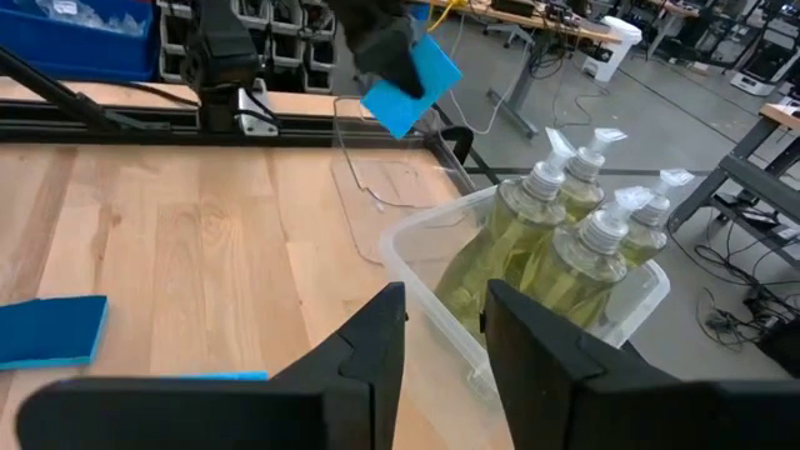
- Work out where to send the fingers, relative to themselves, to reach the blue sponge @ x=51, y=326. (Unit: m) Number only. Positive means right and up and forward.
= [-0.314, -0.147, +0.195]
